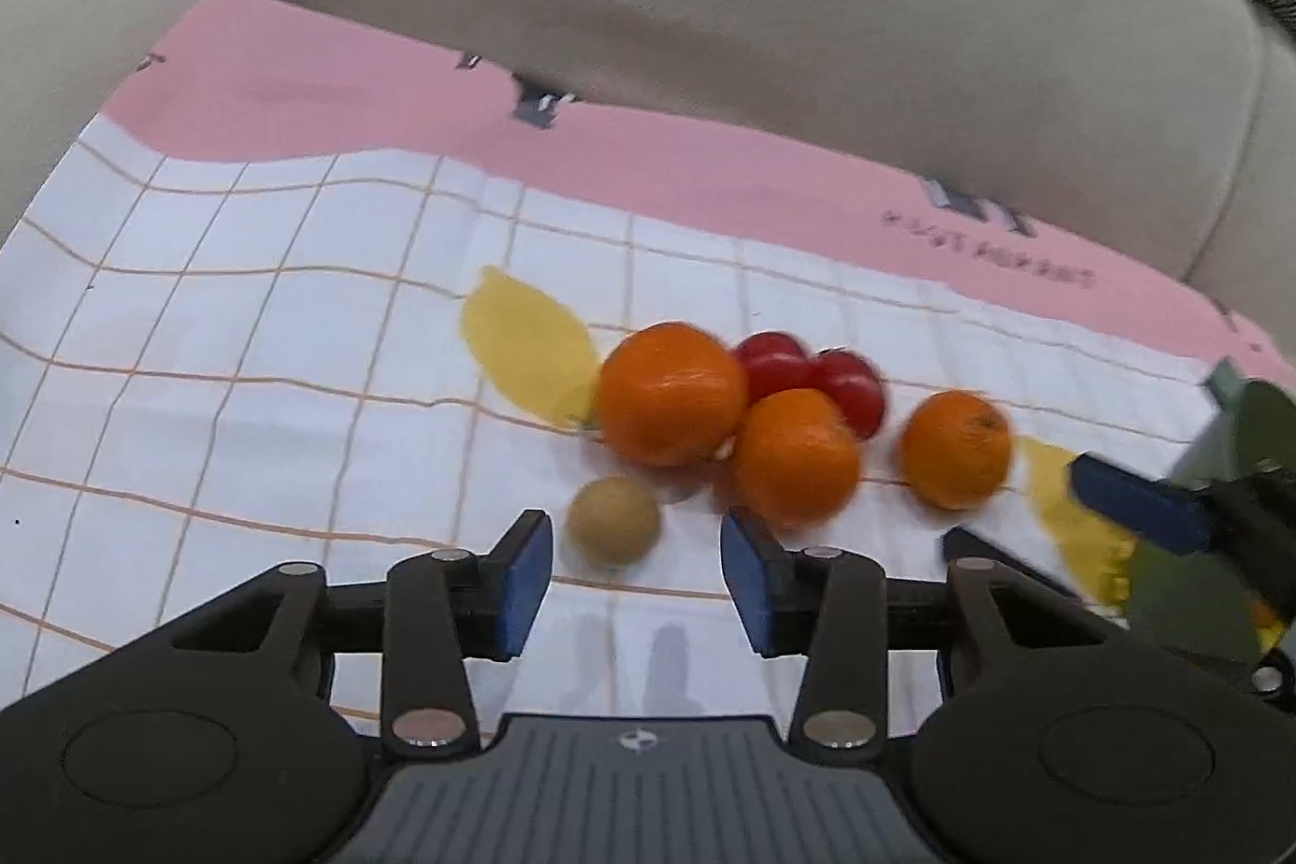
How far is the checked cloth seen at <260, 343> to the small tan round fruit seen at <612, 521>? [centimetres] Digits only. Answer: 13.7
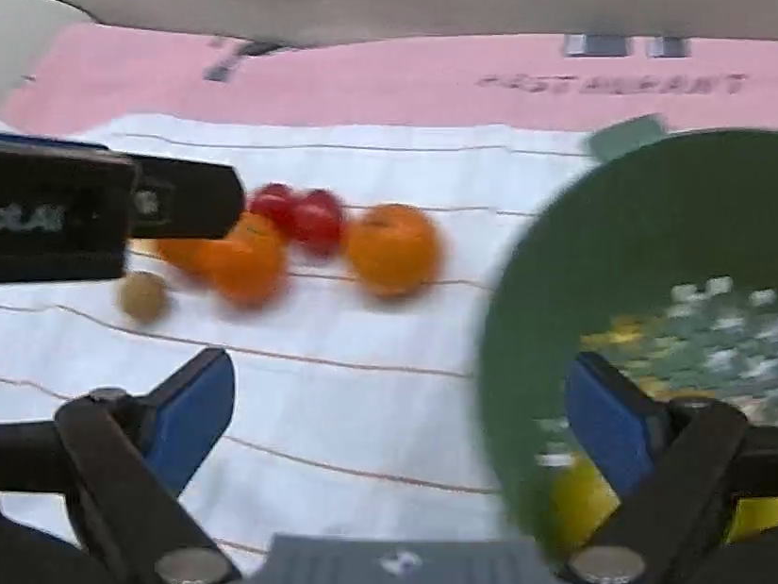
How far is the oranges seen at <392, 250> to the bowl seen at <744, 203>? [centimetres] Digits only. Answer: 15.4
